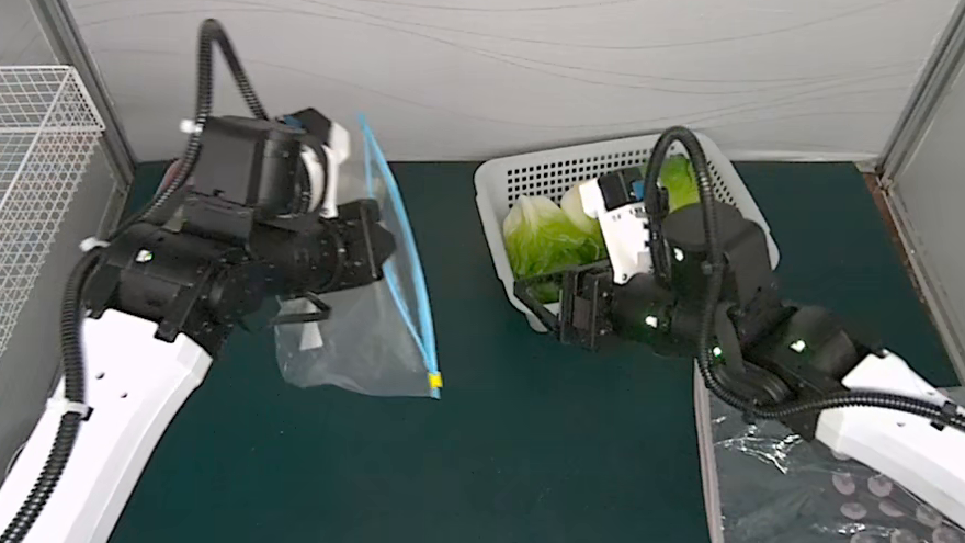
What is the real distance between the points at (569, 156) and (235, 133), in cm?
66.5
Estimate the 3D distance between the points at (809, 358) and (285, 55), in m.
0.820
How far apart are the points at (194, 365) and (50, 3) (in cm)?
75.2
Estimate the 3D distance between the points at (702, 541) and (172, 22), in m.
0.914
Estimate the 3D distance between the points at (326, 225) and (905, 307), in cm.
84.7
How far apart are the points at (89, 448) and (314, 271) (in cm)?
20.7
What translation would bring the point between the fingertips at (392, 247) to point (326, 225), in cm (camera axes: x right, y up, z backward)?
-4.0, 1.8, 9.9
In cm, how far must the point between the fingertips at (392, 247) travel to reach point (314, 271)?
13.6
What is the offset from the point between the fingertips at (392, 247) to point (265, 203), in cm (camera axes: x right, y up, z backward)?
-6.4, 3.0, 18.6
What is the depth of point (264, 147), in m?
0.528
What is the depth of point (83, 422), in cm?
43.1
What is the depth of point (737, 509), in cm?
89.0
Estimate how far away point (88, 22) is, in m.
1.063
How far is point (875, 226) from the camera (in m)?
1.187
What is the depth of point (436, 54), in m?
1.117
